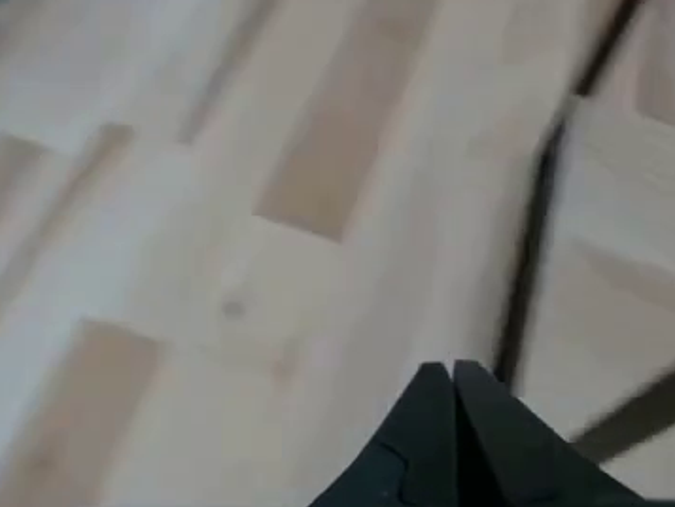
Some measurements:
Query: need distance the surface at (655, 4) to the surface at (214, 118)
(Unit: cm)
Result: 31.1
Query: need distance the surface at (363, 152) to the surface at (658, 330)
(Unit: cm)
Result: 16.8
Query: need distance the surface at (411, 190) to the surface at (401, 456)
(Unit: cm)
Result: 25.5
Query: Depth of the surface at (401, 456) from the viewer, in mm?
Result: 69
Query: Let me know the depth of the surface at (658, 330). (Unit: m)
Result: 0.233
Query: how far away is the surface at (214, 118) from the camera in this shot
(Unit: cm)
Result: 33.2
